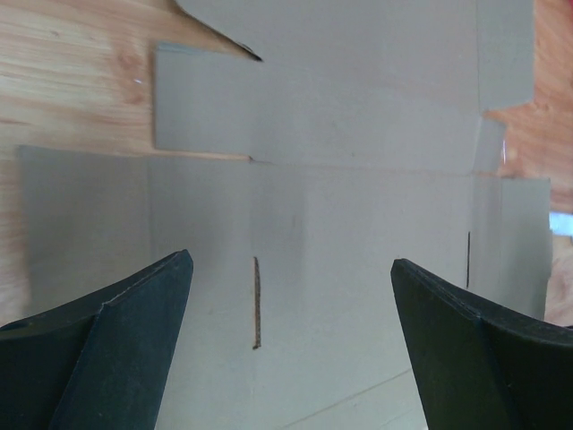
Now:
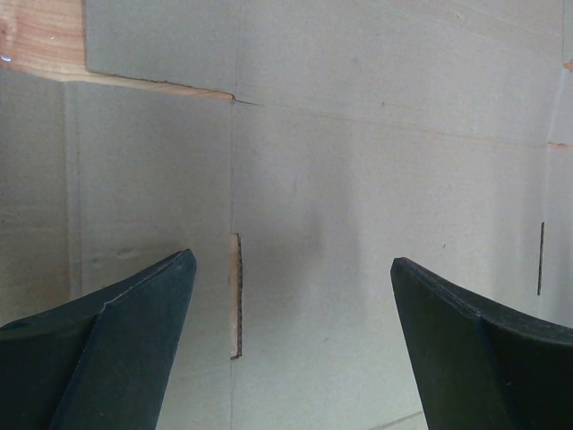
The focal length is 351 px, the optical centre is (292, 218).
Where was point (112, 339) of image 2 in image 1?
on the gripper
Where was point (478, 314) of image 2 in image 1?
on the gripper
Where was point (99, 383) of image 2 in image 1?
on the gripper
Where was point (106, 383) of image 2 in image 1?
on the gripper
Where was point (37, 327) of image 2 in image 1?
on the gripper
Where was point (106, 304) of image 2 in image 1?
on the gripper
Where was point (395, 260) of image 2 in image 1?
on the gripper
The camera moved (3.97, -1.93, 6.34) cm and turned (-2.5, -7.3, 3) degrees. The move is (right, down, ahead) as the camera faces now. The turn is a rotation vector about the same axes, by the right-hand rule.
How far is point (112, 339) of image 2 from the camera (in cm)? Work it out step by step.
Same point in image 1: it moves with the camera, so can't triangulate
Depth by eye ~ 8.6 cm
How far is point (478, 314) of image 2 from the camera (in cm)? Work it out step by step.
Same point in image 1: it moves with the camera, so can't triangulate
Depth by eye ~ 8.4 cm
